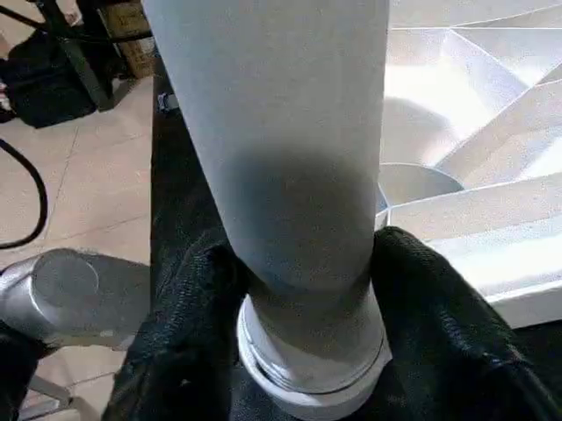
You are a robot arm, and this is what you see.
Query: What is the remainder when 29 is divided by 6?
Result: The remainder is 5.
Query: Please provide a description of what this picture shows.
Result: A pair of black gripper fingers is positioned around a large pale cylinder on a dark surface, beside a white divided tray, with a tiled floor visible to the left.
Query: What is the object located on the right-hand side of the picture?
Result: A white tray with angled dividers
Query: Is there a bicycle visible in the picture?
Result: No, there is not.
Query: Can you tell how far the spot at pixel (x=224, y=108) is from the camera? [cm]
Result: ~6.1 centimetres
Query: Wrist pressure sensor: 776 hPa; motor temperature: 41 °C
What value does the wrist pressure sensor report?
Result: 776 hPa
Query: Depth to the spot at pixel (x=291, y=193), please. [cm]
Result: ~7.0 centimetres
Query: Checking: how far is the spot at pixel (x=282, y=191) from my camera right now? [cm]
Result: ~6.9 centimetres
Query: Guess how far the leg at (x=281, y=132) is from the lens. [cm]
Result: ~6.1 centimetres
